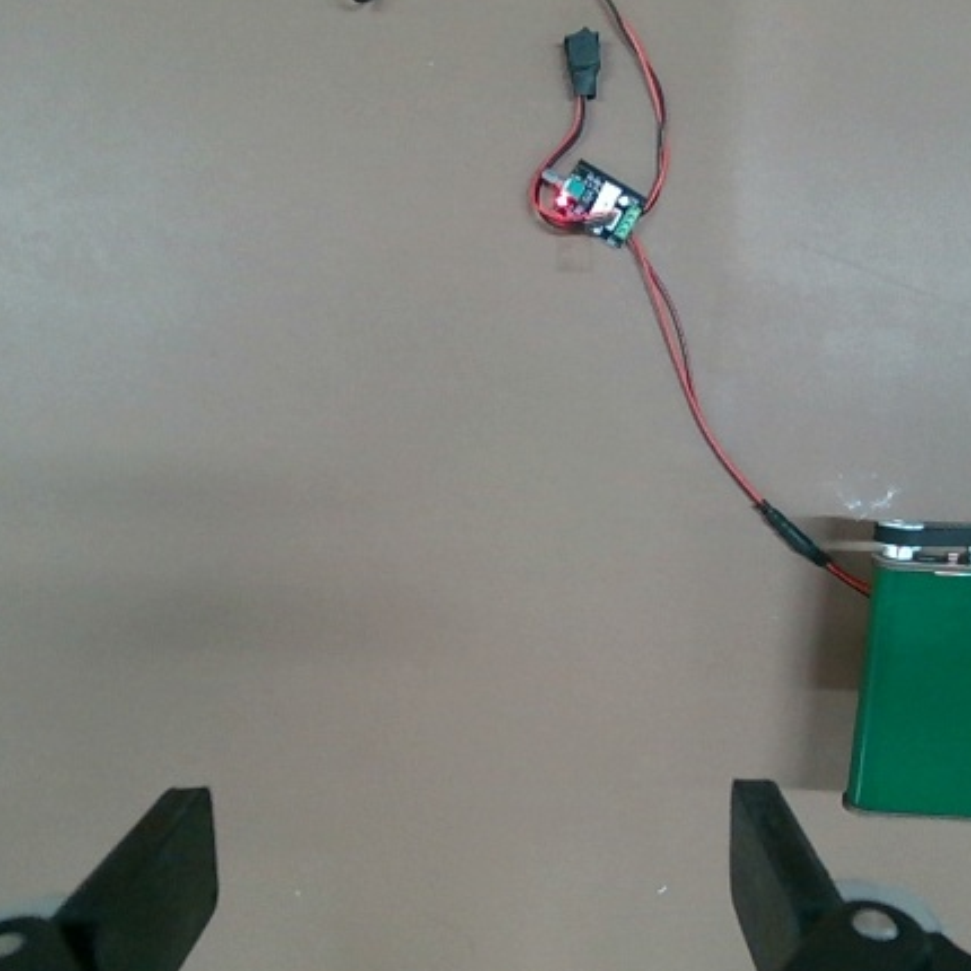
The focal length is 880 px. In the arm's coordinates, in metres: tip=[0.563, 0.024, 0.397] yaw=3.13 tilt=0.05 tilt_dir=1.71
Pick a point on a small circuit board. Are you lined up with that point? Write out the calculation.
Small circuit board: at (588, 193)
Going straight down, the gripper lands at: (513, 483)
Gap right in the image ≈ 0.050 m
Gap up in the image ≈ 0.180 m
Image right, in the arm's axes = (cos(yaw), sin(yaw)) = (cos(3.13), sin(3.13)) = (-1.000, 0.012)
Image up, in the arm's axes = (-sin(yaw), cos(yaw)) = (-0.012, -1.000)
Move = gap right · image right + gap up · image up = 0.050 · (-1.000, 0.012) + 0.180 · (-0.012, -1.000) = (-0.052, -0.179) m
Goal = tip + move = (0.563, 0.024) + (-0.052, -0.179) = (0.511, -0.155) m
Distance to move = √((-0.052)² + (-0.179)²) = 0.186 m
Lined up (within 0.02 m)? 0.186 ≥ 0.02, so no
